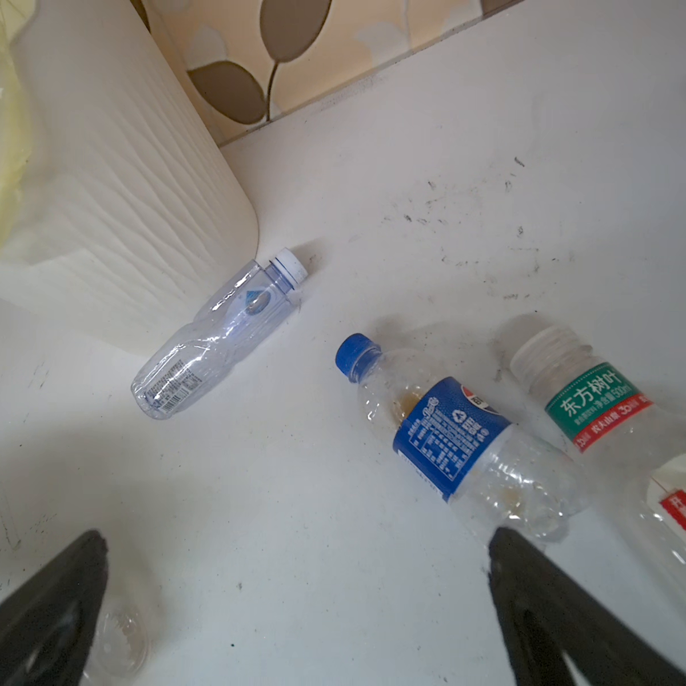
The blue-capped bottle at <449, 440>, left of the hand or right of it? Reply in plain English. From the hand's current position, the blue-capped bottle at <449, 440> is to the right.
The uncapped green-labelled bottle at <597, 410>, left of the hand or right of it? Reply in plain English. From the hand's current position, the uncapped green-labelled bottle at <597, 410> is to the right.
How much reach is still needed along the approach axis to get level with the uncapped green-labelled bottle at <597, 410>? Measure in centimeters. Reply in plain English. The forward offset of the uncapped green-labelled bottle at <597, 410> from the gripper's fingertips along the tool axis is 9.9 centimeters.
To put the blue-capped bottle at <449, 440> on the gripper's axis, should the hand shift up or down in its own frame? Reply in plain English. For pointing at the blue-capped bottle at <449, 440>, the required vertical shift in the tool frame is down.
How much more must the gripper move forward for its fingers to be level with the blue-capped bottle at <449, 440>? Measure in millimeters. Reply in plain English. The fingertips would draw level with the blue-capped bottle at <449, 440> after a forward move of 102 millimeters.
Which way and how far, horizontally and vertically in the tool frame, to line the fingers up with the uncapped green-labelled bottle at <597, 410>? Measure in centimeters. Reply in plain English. To center the uncapped green-labelled bottle at <597, 410> on the tool axis, the gripper moves 15.4 centimeters to the right and 3.2 centimeters down.
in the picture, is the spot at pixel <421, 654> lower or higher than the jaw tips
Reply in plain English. The spot at pixel <421, 654> is lower in the picture.
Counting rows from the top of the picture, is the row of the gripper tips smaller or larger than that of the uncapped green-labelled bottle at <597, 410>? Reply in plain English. The row number is larger for the gripper tips.
